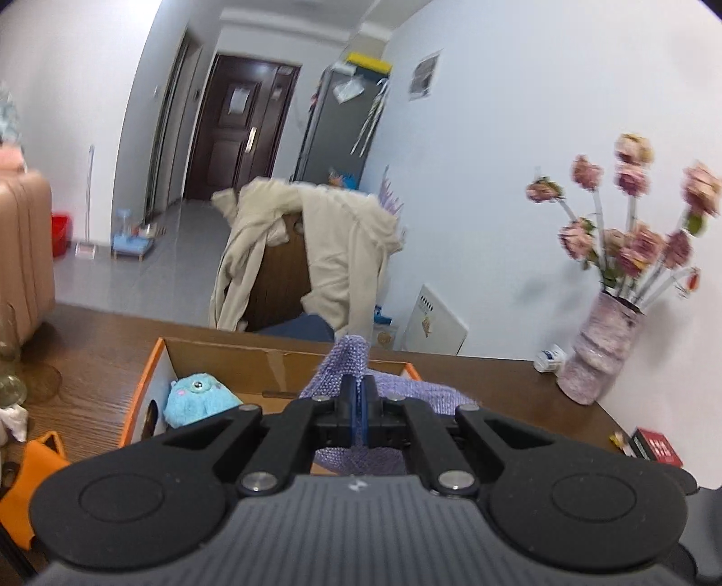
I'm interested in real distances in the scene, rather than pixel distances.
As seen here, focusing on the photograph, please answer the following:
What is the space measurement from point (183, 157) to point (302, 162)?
2074 millimetres

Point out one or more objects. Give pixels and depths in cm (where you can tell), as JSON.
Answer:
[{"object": "orange cloth", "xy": [32, 464]}, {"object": "orange-rimmed cardboard box", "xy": [156, 361], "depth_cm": 31.4}, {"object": "brown table", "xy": [90, 343], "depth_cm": 37.1}, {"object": "red packet", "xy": [657, 446]}, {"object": "beige coat", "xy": [334, 253], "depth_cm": 101.6}, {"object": "light-blue plush toy", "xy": [199, 399], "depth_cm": 32.4}]

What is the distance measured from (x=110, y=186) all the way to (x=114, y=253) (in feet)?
1.705

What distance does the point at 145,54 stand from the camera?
61.93 inches

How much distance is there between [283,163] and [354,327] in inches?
144.82

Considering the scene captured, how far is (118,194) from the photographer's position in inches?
80.03

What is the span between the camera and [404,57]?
2180 millimetres

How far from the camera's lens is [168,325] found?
0.478 metres

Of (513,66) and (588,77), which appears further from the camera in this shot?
(513,66)

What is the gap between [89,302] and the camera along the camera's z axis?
5.111ft

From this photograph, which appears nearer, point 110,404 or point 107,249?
point 110,404

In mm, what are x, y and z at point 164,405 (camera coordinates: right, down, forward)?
(-216, 116, 316)

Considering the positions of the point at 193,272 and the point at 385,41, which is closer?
the point at 193,272

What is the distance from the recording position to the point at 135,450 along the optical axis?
0.193 feet

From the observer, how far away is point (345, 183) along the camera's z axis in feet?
8.462

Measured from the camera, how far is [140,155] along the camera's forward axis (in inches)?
90.06

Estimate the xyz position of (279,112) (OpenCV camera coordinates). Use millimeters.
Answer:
(-1031, -2435, 3791)

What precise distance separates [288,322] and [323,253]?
0.767ft
